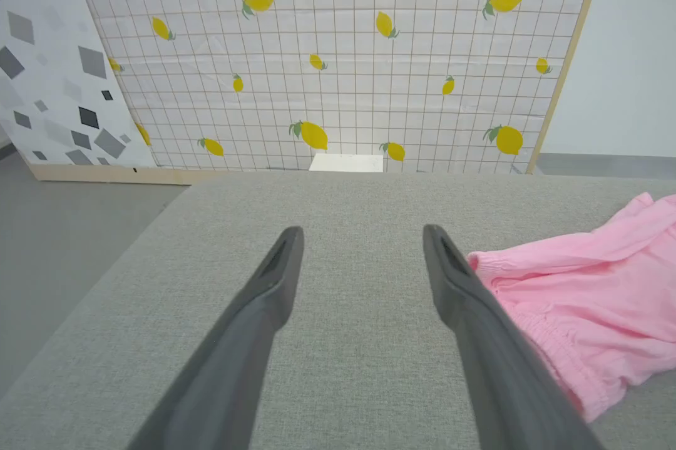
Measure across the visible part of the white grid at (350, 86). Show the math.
Real size ≈ 124.6 cm
Edge pixels: (121, 86), (554, 86)
Size in the image = 554 - 121 = 433 px
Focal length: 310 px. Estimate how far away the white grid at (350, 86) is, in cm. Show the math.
Depth = focal length * real size / size in the image = 310 * 124.6 / 433 = 89.2 cm
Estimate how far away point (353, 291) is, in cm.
28.1
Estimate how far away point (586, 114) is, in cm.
101.0
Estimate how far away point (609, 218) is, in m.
0.353
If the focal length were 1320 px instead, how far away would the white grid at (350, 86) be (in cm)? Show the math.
Depth = focal length * real size / size in the image = 1320 * 124.6 / 433 = 379.8 cm
